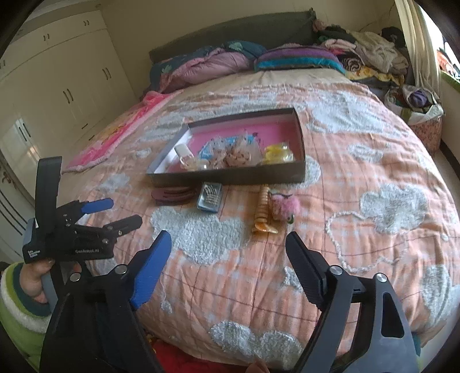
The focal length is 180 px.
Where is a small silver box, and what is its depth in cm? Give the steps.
Pixel: (209, 196)
Endpoints: (207, 212), (212, 183)
Size in pixels = √((212 - 207)² + (212 - 183)²) = 29 px
True size ≈ 4.7 cm
Depth = focal length × true size / size in pixels = 180 × 4.7 / 29 = 29.2 cm
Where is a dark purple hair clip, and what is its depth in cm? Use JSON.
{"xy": [172, 194], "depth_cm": 30.9}
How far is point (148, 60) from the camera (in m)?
1.947
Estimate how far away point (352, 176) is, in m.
0.234
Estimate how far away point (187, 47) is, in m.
1.650
